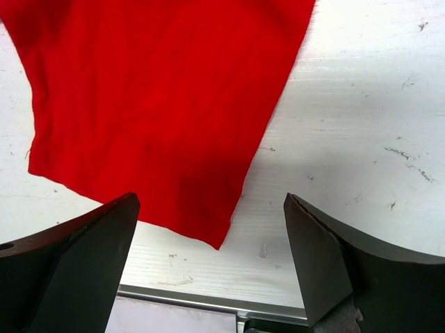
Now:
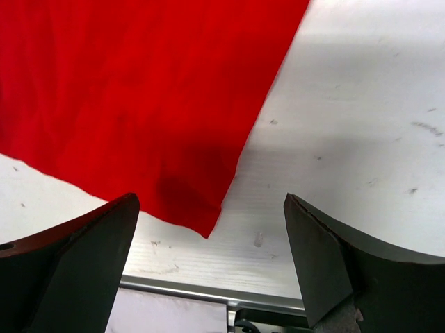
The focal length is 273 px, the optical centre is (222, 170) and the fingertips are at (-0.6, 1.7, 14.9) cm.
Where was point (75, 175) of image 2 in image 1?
[105, 195]
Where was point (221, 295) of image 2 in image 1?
[231, 306]
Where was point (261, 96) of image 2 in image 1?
[262, 126]
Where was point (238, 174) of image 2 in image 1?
[244, 193]
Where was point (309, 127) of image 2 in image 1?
[301, 152]
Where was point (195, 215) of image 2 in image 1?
[207, 228]
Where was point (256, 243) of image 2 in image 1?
[261, 254]
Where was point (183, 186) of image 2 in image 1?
[197, 203]
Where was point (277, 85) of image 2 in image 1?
[274, 119]
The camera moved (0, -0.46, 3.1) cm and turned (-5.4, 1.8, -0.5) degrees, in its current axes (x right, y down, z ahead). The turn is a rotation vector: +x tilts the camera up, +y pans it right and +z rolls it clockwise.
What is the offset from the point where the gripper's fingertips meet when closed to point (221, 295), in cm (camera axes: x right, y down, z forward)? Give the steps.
Same point in image 1: (231, 306)
Lens distortion: small
With the camera's turn undone = (231, 306) rotated by (5.4, -1.8, 0.5) degrees = (221, 275)
Disparity in y = 275 - 295 = -20 px
Pixels from centre = 275 - 170 = 105 px
Depth = (focal length * move down - pixels from centre * move ahead) / disparity = (273 * (-0.46) - 105 * 3.1) / (-20) = (-125.58 - 325.5) / (-20) = -451.08 / (-20) = 22.6 cm
Right of the camera ≈ -0.1 cm
Down from the camera ≈ 10.5 cm
Offset = (right, down, depth) - fingertips = (-0.1, 10.5, 22.6) - (-0.6, 1.7, 14.9) = (0.5, 8.8, 7.7) cm
Is that point where the fingertips would close? no
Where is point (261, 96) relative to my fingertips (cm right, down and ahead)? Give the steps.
Same point in image 1: (262, 126)
Lens distortion: small
With the camera's turn undone = (262, 126) rotated by (5.4, -1.8, 0.5) degrees = (254, 100)
Disparity in x = 254 - 261 = -7 px, too small to triangulate
Estimated depth ≈ 13.5 cm
Right of the camera = (x - centre x) * depth / focal length = (261 - 222) * 13.5 / 273 = 1.9 cm
Down from the camera = (y - centre y) * depth / focal length = (96 - 170) * 13.5 / 273 = -3.7 cm
Offset = (right, down, depth) - fingertips = (1.9, -3.7, 13.5) - (-0.6, 1.7, 14.9) = (2.5, -5.4, -1.4) cm
Is that point where the fingertips would close? no
